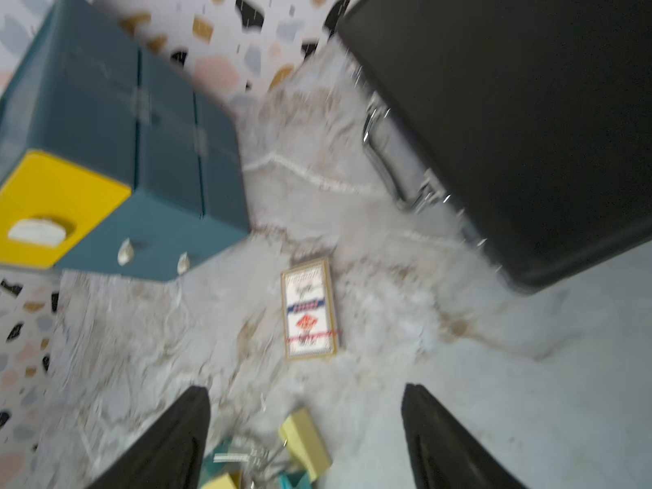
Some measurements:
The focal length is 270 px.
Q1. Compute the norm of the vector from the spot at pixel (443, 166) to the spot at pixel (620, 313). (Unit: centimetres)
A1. 14.2 centimetres

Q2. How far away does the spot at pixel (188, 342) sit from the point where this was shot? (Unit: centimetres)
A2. 37.9 centimetres

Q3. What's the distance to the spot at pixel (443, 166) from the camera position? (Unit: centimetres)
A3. 20.2 centimetres

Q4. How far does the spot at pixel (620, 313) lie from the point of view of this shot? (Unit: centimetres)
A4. 19.2 centimetres

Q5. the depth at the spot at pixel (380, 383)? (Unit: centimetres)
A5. 24.9 centimetres

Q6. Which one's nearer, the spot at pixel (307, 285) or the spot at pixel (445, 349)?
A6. the spot at pixel (445, 349)

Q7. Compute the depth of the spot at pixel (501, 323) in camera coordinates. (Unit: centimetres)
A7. 21.9 centimetres

